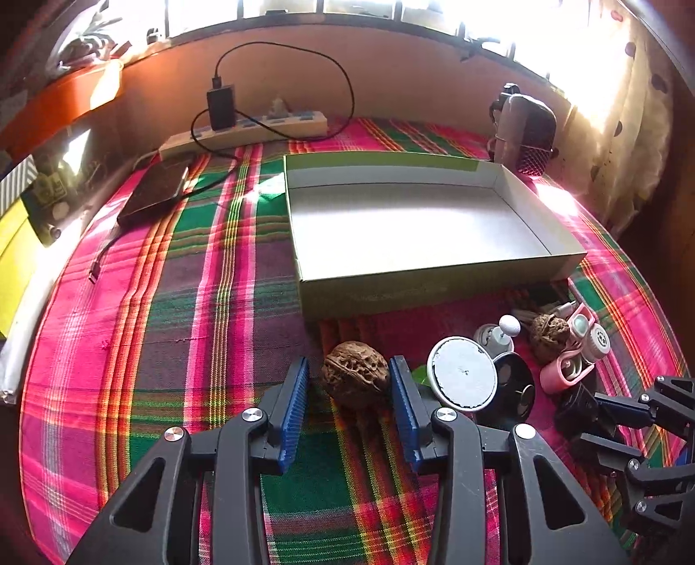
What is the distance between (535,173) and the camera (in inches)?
11.74

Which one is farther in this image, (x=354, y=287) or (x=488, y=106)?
(x=488, y=106)

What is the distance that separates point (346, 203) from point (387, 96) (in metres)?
0.361

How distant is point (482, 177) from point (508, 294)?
0.530ft

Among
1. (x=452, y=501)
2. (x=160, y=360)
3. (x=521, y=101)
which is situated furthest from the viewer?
(x=521, y=101)

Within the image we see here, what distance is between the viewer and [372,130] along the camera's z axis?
0.378m

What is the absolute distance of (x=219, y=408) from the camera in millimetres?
111

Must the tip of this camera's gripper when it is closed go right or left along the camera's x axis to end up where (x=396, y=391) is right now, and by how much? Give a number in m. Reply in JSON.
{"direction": "right", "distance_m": 0.019}

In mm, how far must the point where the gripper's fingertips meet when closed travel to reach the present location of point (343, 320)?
27

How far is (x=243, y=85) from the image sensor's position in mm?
334

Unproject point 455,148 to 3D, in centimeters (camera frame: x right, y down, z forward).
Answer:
(17.7, -24.1, 36.8)

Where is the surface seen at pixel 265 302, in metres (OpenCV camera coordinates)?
(-0.048, 0.004, 0.151)

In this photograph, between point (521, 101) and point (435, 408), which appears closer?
point (435, 408)

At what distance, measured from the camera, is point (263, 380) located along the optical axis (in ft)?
0.401

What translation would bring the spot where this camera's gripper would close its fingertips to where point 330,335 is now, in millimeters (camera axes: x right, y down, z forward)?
(-9, -14, 10)

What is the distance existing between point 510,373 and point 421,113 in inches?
20.75

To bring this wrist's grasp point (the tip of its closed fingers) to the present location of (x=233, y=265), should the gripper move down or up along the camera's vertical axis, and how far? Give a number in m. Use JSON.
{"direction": "up", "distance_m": 0.055}

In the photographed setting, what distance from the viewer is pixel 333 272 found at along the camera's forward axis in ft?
0.546

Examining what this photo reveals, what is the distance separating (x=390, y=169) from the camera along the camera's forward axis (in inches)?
9.05

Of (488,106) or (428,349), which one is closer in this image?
(428,349)

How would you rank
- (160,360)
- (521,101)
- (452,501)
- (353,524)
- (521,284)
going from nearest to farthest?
(452,501) → (353,524) → (160,360) → (521,284) → (521,101)

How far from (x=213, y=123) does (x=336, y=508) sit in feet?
1.442

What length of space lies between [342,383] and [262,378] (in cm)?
4.3

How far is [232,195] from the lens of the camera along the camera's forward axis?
224 mm

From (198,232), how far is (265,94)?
1.142 feet

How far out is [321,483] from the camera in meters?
0.095

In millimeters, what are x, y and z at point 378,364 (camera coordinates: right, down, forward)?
(13, 30, 112)
